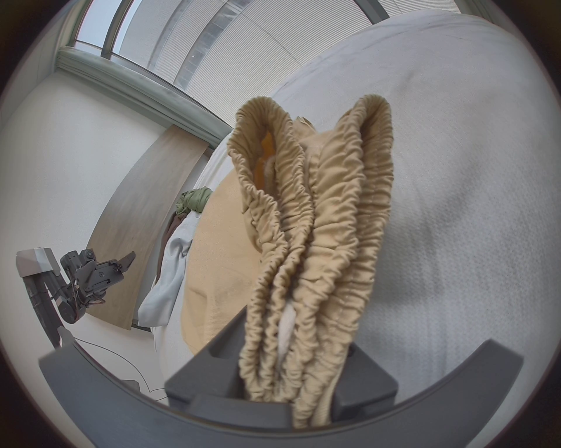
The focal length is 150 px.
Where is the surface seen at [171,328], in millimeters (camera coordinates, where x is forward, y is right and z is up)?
(269, -261, -251)

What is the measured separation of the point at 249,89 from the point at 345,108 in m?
1.167

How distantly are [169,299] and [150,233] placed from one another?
2.218 feet

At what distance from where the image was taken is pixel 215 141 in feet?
3.851

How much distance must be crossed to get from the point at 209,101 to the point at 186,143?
406 millimetres

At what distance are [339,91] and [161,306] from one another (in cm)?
58.7

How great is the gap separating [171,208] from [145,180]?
281 mm

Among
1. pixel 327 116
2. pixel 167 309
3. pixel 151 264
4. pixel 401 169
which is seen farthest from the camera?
pixel 151 264

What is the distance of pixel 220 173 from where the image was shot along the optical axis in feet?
1.575

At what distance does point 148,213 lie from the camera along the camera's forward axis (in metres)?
0.768

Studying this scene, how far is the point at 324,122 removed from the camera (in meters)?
0.156

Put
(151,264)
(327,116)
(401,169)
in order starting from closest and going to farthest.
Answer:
(401,169)
(327,116)
(151,264)

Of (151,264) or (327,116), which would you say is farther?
(151,264)

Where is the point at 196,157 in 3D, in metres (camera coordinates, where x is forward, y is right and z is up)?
(1.097, -0.695, 0.551)

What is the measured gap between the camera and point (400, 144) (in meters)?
0.080

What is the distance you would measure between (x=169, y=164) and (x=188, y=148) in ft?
0.765

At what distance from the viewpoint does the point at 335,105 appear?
15.4 cm

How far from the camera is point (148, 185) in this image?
2.622ft

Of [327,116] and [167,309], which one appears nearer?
[327,116]

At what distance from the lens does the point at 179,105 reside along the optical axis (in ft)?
2.741

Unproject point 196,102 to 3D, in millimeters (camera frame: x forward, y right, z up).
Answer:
(958, -709, 1034)

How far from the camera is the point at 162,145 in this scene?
91.3cm
